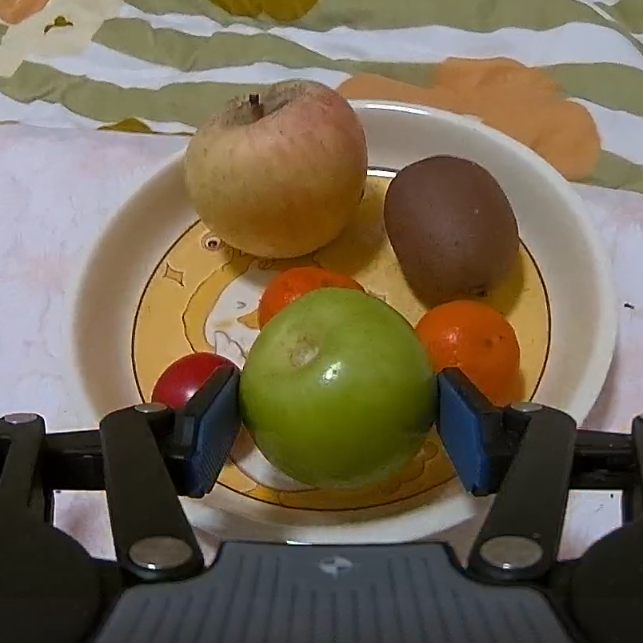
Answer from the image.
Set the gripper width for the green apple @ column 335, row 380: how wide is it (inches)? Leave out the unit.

1.7

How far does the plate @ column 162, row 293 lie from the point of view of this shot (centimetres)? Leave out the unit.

24.5

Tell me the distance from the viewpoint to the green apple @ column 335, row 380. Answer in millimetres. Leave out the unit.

123

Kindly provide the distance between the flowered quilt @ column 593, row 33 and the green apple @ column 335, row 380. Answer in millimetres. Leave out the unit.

667

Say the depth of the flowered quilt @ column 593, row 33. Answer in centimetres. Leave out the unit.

64.3

